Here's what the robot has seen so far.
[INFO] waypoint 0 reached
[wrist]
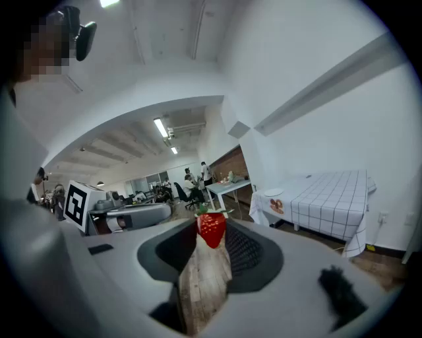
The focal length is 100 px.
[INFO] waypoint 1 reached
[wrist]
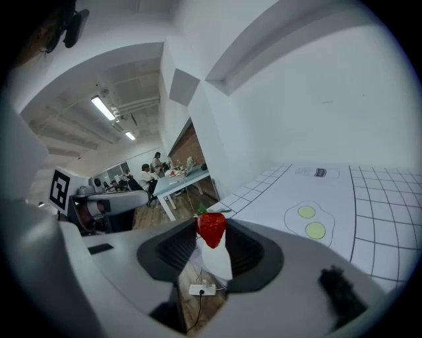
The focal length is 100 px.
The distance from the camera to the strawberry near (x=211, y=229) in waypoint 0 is 94 mm.
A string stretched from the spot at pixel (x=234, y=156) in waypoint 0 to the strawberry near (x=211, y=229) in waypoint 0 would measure 1858 mm.
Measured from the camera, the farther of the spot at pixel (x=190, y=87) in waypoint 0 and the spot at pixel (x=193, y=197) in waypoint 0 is the spot at pixel (x=193, y=197) in waypoint 0.
